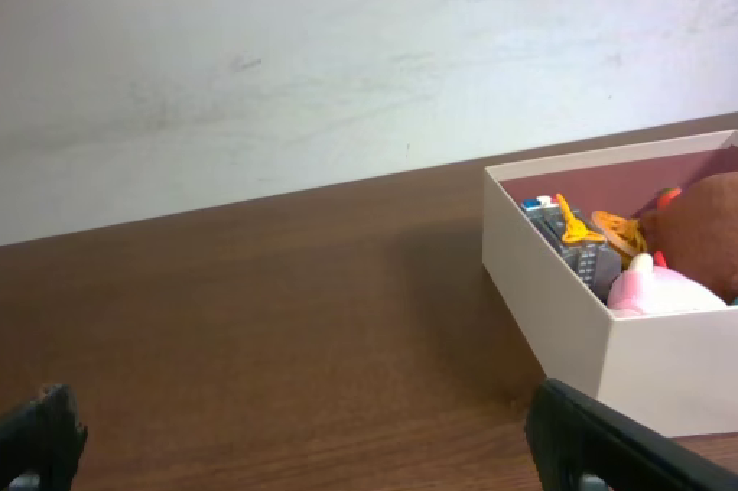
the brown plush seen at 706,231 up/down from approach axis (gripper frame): Down: 2 in
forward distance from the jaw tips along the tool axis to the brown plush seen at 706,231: 8 in
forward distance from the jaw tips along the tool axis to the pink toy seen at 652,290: 7 in
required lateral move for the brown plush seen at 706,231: Right
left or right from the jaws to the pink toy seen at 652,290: Right
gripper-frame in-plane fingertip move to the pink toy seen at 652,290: Right: 8 in, down: 3 in
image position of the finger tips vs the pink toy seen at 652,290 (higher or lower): Lower
